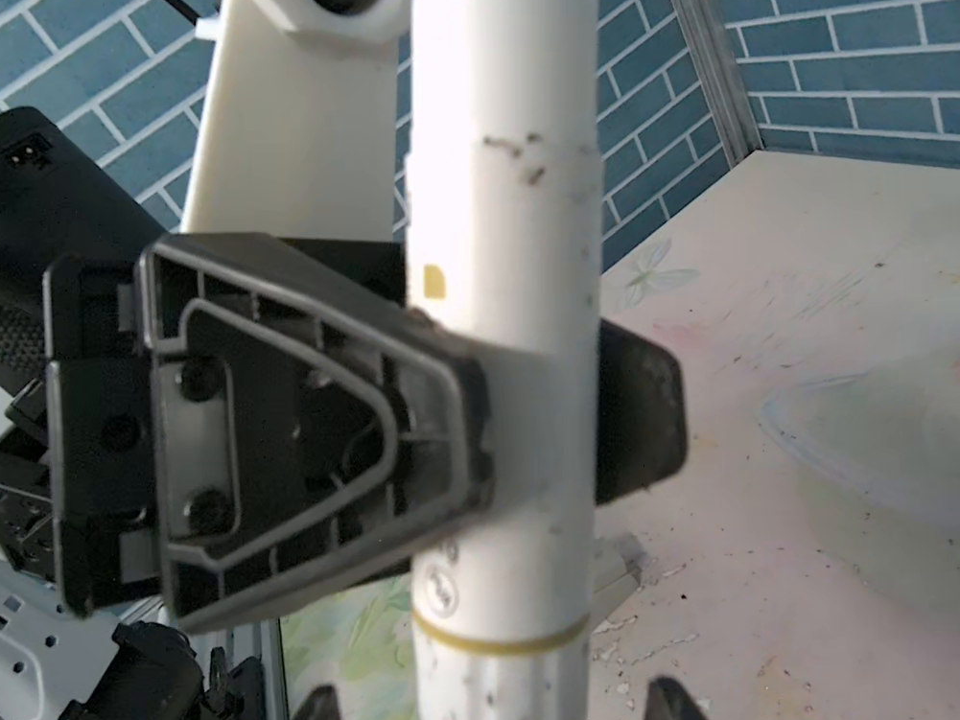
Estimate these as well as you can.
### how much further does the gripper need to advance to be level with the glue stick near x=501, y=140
Roughly 1.4 centimetres

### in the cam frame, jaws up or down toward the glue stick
Up

